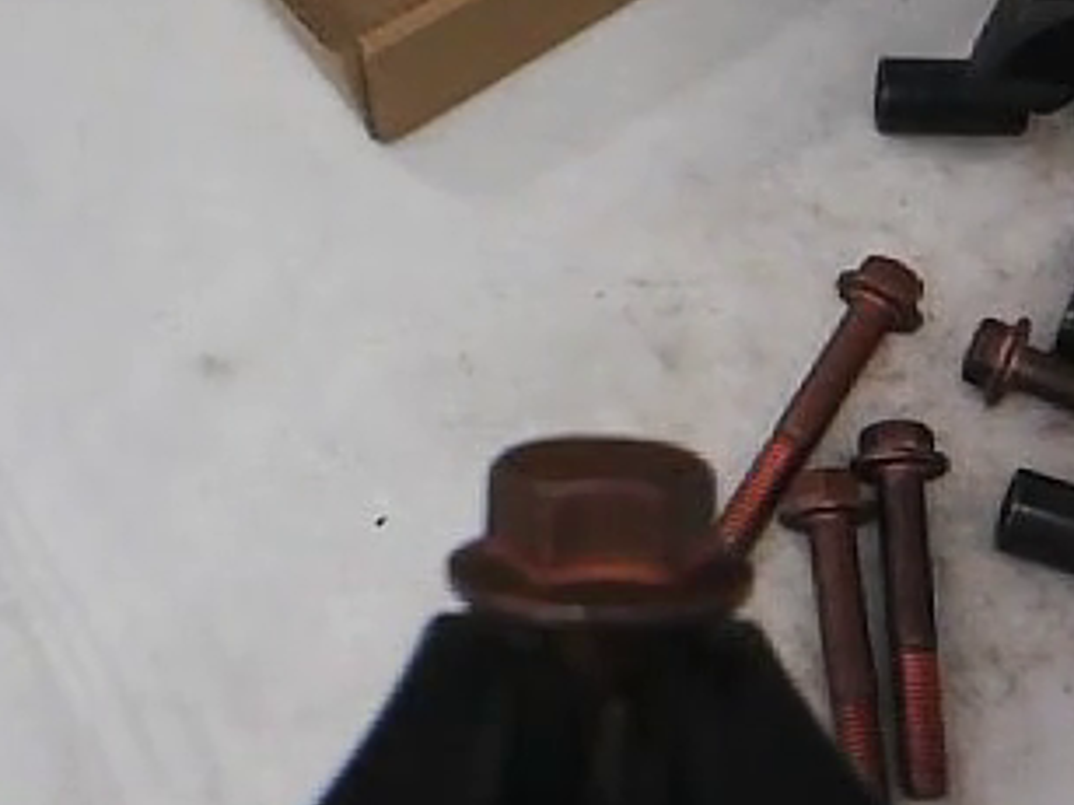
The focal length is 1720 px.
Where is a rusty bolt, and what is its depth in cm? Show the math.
Pixel: (900, 456)
Opposite edges: (900, 421), (900, 785)
Apparent size = 785 - 421 = 364 px
Actual size ≈ 7.2 cm
Distance = focal length × actual size / apparent size = 1720 × 7.2 / 364 = 34.0 cm
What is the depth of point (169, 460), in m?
0.374
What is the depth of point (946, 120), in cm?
39.9
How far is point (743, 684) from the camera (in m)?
0.105
